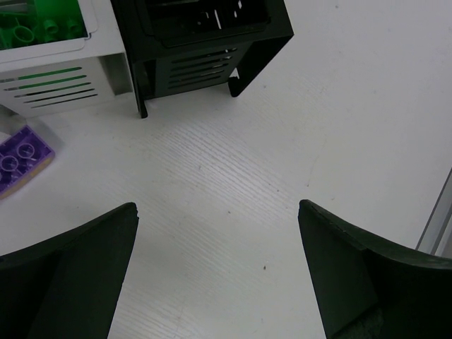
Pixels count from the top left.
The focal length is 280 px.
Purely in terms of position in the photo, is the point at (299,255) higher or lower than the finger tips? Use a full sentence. The point at (299,255) is lower in the photo.
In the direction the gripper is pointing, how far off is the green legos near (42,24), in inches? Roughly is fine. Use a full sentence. Along where the gripper points, the separation between its tips and the green legos near (42,24) is 5 in.
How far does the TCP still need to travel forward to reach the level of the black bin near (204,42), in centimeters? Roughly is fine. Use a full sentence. For the fingertips to be even with the black bin near (204,42), the arm must advance 9 cm.
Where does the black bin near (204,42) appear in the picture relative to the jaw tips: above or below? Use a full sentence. The black bin near (204,42) appears above the jaw tips in the picture.
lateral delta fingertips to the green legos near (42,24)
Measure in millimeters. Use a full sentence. The left/right displacement of the green legos near (42,24) relative to the tool tip is 128 mm left.
